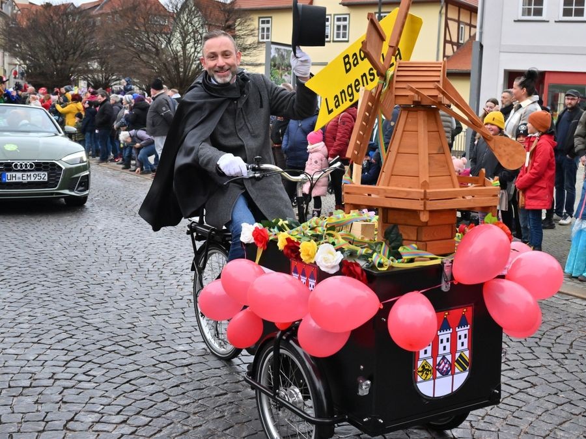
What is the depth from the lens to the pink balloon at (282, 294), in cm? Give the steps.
Edge pixels: (247, 295), (309, 295)
Physical size parallel to the image plane ≈ 28.0 cm
Apparent size = 309 - 247 = 62 px
Focal length ≈ 790 px
Depth = focal length * physical size / apparent size = 790 * 28.0 / 62 = 356.8 cm
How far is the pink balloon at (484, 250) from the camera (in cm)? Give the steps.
Edge pixels: (481, 224), (481, 283)
Physical size parallel to the image plane ≈ 24.8 cm
Apparent size = 283 - 224 = 59 px
Depth = focal length * physical size / apparent size = 790 * 24.8 / 59 = 332.1 cm
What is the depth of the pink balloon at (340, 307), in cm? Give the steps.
Edge pixels: (308, 304), (381, 304)
Physical size parallel to the image plane ≈ 29.9 cm
Apparent size = 381 - 308 = 73 px
Depth = focal length * physical size / apparent size = 790 * 29.9 / 73 = 323.6 cm
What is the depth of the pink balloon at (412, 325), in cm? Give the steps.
Edge pixels: (415, 291), (414, 352)
Physical size parallel to the image plane ≈ 24.7 cm
Apparent size = sqrt((415 - 414)^2 + (352 - 291)^2) = 61 px
Depth = focal length * physical size / apparent size = 790 * 24.7 / 61 = 319.9 cm
